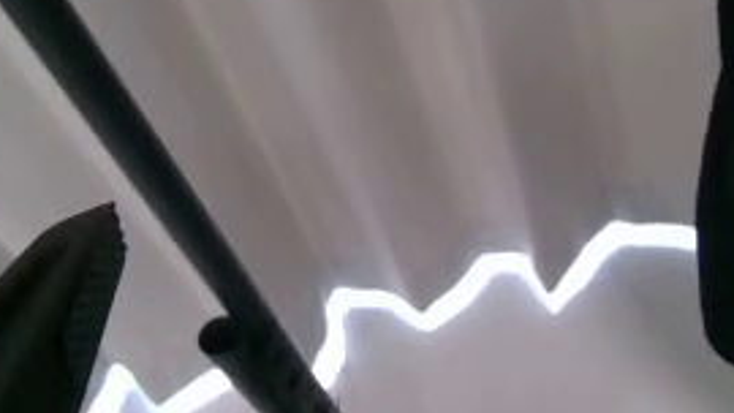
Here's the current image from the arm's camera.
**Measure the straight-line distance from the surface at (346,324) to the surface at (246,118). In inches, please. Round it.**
approx. 14 inches

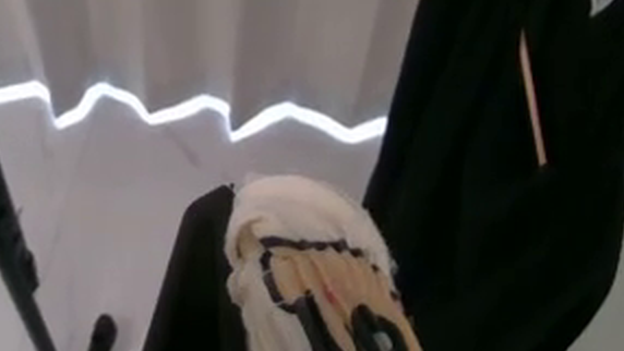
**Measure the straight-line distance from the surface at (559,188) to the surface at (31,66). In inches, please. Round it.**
approx. 46 inches

